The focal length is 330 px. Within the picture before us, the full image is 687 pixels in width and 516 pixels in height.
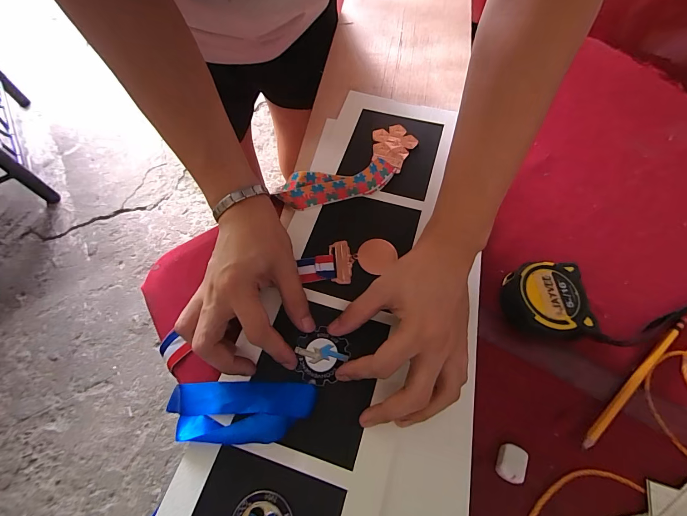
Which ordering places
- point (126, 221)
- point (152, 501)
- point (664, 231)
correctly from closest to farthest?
point (664, 231), point (152, 501), point (126, 221)

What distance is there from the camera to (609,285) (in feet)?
1.050

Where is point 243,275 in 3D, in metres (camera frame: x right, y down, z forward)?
(-0.078, 0.014, 0.258)

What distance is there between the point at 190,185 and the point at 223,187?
1.150m

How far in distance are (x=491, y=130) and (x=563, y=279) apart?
144mm

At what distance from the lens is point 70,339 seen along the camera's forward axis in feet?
3.383

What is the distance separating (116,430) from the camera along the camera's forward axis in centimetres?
92.1

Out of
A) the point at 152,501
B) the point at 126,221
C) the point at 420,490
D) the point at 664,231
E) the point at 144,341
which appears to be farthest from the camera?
the point at 126,221

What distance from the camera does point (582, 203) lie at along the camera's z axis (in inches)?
14.35

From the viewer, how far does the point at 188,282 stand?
1.069ft

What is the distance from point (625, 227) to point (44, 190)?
1636 mm

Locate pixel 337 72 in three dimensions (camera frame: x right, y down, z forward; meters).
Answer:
(-0.008, -0.253, 0.453)

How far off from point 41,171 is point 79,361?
83.5cm

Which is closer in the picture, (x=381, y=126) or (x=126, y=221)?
(x=381, y=126)

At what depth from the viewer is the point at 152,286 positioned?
0.335 meters

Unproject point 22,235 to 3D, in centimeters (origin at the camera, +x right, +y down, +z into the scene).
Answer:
(-115.7, -8.2, 120.2)

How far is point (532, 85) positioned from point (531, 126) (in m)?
0.030

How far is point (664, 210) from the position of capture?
35.8 cm

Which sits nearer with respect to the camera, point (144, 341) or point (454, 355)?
point (454, 355)

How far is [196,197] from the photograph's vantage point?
1.265 meters

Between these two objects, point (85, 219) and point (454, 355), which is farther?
point (85, 219)

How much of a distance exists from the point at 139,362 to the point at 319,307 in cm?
93.5

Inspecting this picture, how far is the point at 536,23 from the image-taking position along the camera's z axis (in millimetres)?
241
